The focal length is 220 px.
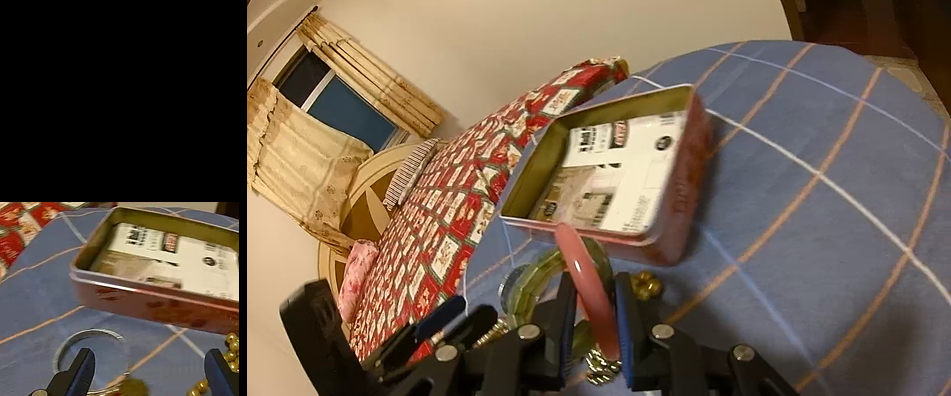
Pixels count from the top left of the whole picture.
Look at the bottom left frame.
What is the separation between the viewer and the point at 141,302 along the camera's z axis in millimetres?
204

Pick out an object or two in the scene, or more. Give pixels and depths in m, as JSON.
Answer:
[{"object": "round gold pendant", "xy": [134, 387], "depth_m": 0.163}, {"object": "open red tin", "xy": [164, 300], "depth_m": 0.193}]

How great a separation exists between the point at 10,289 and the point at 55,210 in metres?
0.236

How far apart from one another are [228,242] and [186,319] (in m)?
0.160

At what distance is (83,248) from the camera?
8.78 inches

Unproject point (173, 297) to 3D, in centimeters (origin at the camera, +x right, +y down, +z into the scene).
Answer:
(4.7, -0.1, 18.9)

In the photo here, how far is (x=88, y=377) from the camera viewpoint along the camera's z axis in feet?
0.342

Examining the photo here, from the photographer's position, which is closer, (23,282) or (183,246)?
(23,282)

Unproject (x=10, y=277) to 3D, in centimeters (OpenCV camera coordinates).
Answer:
(-13.9, -2.7, 25.2)

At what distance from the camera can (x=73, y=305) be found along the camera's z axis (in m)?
0.232

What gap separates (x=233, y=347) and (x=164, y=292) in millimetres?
85

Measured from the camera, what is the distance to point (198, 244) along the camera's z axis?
30.1 centimetres

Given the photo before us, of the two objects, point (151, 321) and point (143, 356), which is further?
point (151, 321)

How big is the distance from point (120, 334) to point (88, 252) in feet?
0.321

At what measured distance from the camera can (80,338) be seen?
206 mm

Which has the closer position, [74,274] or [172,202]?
[74,274]

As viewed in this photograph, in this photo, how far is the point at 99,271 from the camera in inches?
10.38

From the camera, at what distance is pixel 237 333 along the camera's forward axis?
0.198 m
